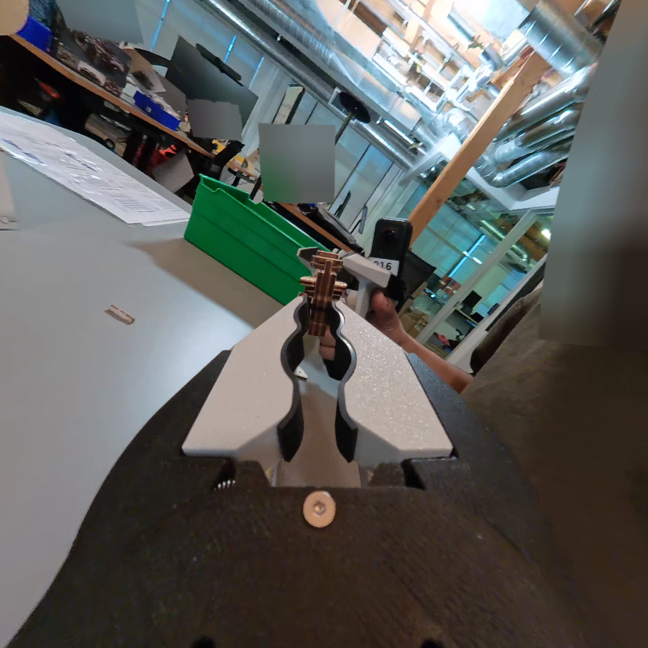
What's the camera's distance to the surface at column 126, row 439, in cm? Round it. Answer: About 15 cm from the camera.
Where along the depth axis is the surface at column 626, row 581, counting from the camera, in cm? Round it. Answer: It's 15 cm away.
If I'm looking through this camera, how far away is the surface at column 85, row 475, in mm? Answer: It's 131 mm away.
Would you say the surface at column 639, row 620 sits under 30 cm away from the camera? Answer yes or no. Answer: yes
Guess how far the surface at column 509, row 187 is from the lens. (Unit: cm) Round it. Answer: The surface at column 509, row 187 sits about 376 cm away.
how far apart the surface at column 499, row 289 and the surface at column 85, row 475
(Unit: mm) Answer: Around 5619 mm, point to point.
